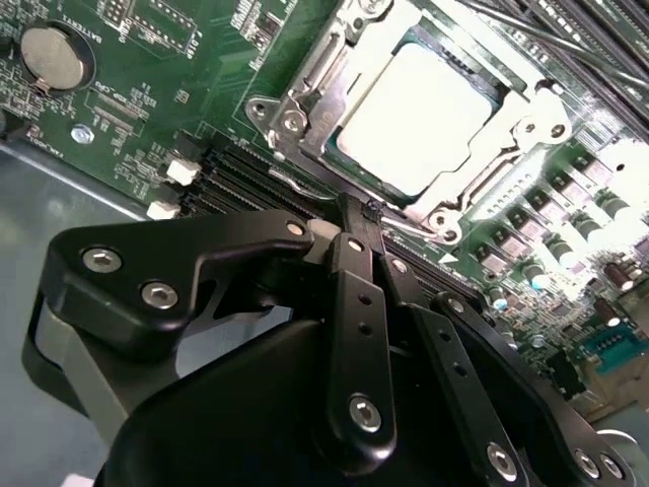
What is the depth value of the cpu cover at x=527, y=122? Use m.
0.138
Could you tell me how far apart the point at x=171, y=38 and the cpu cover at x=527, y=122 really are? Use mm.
125
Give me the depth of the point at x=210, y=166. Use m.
0.147
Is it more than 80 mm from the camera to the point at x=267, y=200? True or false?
True
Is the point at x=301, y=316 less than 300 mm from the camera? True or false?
True
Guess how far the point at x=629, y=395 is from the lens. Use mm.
187
